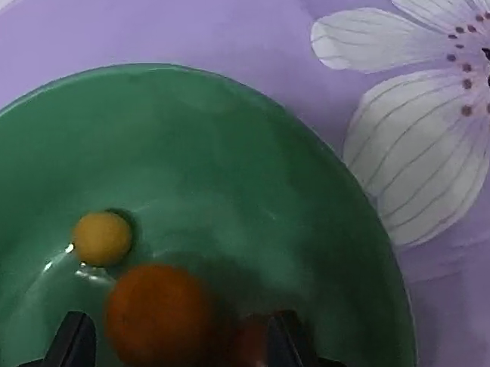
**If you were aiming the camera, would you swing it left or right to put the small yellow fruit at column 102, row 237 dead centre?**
Left

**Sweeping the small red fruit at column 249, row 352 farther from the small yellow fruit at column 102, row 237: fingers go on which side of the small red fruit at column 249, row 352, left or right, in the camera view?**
Left

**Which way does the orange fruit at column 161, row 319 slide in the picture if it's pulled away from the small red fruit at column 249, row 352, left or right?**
Left

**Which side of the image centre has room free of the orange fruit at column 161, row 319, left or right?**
Right

